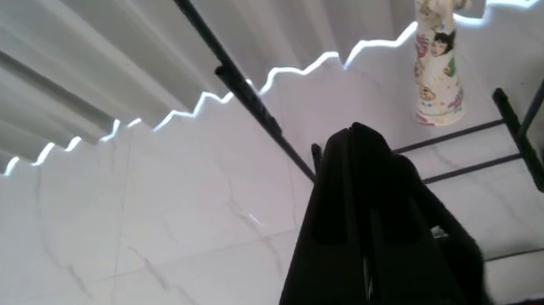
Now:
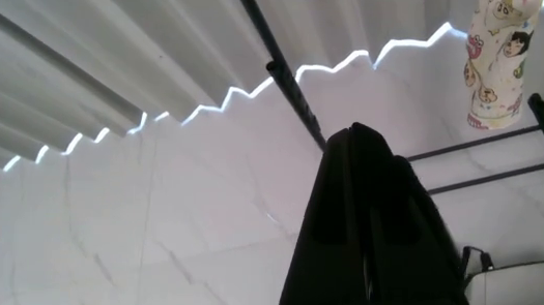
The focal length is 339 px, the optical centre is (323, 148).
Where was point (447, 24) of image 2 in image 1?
[414, 23]
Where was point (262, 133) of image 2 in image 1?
[235, 137]
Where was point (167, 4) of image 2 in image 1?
[130, 11]
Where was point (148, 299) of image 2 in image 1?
out of view
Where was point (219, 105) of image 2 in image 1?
[191, 111]
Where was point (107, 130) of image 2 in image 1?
[78, 139]
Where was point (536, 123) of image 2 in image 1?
[500, 117]
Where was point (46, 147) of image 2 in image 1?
[16, 158]
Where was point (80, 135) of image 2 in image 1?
[51, 145]
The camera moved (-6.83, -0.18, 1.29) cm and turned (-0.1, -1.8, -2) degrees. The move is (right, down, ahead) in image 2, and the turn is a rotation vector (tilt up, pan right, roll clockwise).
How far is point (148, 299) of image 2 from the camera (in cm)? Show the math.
Same point in image 1: out of view, so can't triangulate
Estimated depth ≈ 125.1 cm
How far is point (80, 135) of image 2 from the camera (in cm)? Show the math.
Same point in image 1: (51, 145)
Lens distortion: small
Without the rotation = (51, 145) rotated by (0.1, 1.8, 2) degrees = (68, 135)
Parallax in x = 68 − 80 = -12 px
Pixels from centre = 68 − 323 = -255 px
Depth = (focal length × move right − pixels from centre × move ahead) ÷ parallax = (339 × (-6.83) − (-255) × 1.29) ÷ (-12) = (-2315.37 − (-328.95)) ÷ (-12) = -1986.42 ÷ (-12) = 165.5 cm
